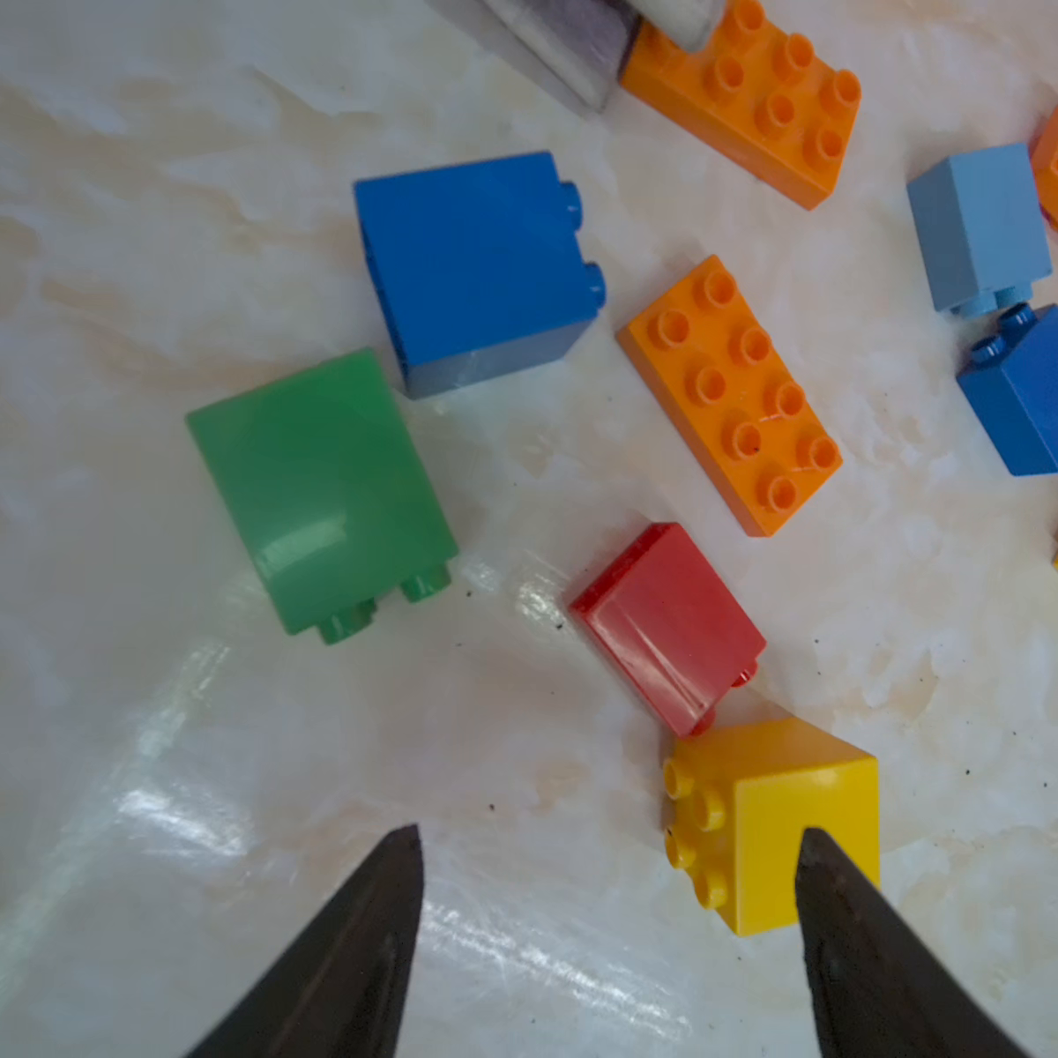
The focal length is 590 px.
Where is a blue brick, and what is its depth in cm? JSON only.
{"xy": [488, 288], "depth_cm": 11.3}
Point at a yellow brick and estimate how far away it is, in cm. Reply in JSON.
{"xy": [764, 780], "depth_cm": 13.3}
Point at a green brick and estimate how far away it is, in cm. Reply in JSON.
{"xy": [306, 446], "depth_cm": 10.2}
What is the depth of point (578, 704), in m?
0.151
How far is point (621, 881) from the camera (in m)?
0.154
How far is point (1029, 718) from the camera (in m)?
0.198
